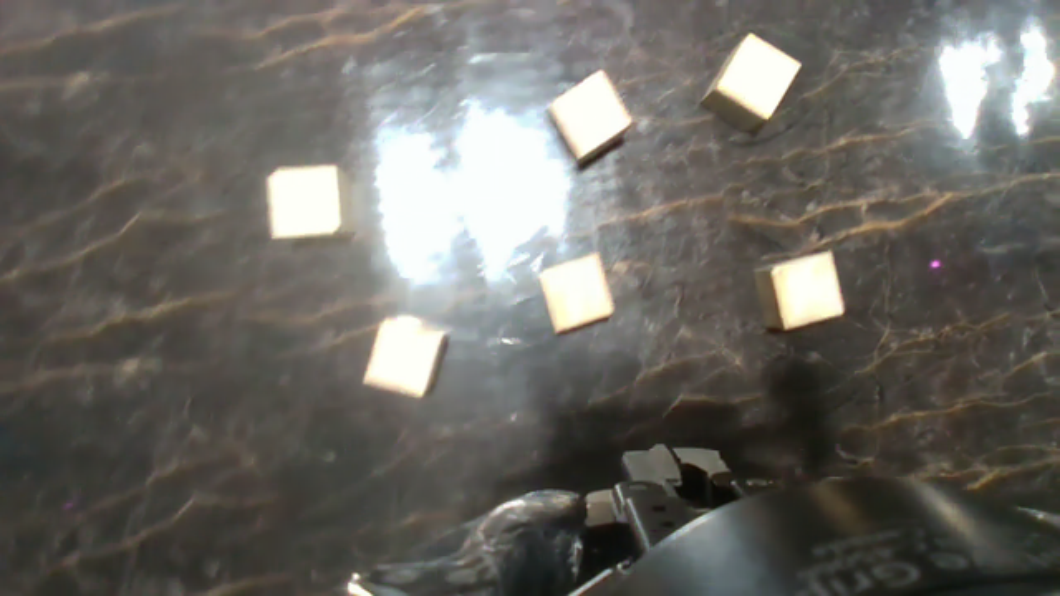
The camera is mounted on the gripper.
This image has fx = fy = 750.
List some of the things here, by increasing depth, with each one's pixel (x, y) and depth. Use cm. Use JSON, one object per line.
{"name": "wooden cube", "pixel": [406, 353], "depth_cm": 35.9}
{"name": "wooden cube", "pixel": [313, 201], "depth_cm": 36.1}
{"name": "wooden cube", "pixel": [592, 116], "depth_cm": 36.5}
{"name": "wooden cube", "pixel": [749, 88], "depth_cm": 36.5}
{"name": "wooden cube", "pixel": [577, 293], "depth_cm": 36.5}
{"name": "wooden cube", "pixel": [794, 293], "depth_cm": 36.6}

